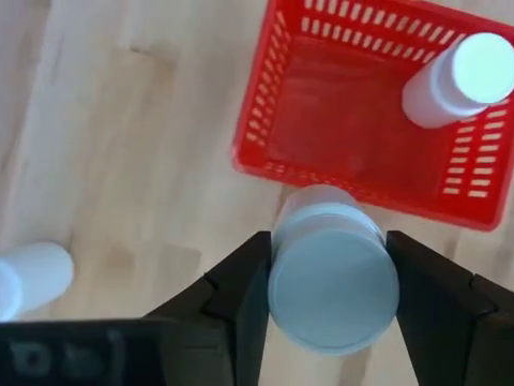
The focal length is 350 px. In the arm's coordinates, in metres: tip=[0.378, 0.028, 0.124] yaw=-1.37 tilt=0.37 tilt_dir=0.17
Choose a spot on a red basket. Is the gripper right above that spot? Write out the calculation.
Red basket: at (328, 133)
Going straight down, the gripper lands at: (336, 252)
Error right in the image ≈ 0.008 m, ignoring height (the point only appears left of the landing spot because of the viewpoint)
Error up in the image ≈ 0.061 m
Image right, in the arm's axes = (cos(yaw), sin(yaw)) = (cos(-1.37), sin(-1.37)) = (0.199, -0.980)
Image up, in the arm's axes = (-sin(yaw), cos(yaw)) = (0.980, 0.199)
Move = error right × image right + error up × image up = 0.008 × (0.199, -0.980) + 0.061 × (0.980, 0.199) = (0.061, 0.004) m
Target = tip + move = (0.378, 0.028) + (0.061, 0.004) = (0.439, 0.032) m
Distance to move = √(0.061² + 0.004²) = 0.061 m
Lined up (within 0.02 m)? 0.061 ≥ 0.02, so no
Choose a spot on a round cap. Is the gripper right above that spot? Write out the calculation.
Round cap: at (487, 65)
Going straight down, the gripper lands at: (336, 252)
Error right in the image ≈ 0.082 m
Error up in the image ≈ 0.083 m
Image right, in the arm's axes = (cos(yaw), sin(yaw)) = (cos(-1.37), sin(-1.37)) = (0.199, -0.980)
Image up, in the arm's axes = (-sin(yaw), cos(yaw)) = (0.980, 0.199)
Move = error right × image right + error up × image up = 0.082 × (0.199, -0.980) + 0.083 × (0.980, 0.199) = (0.098, -0.064) m
Target = tip + move = (0.378, 0.028) + (0.098, -0.064) = (0.476, -0.036) m
Distance to move = √(0.098² + (-0.064)²) = 0.117 m
Lined up (within 0.02 m)? 0.117 ≥ 0.02, so no
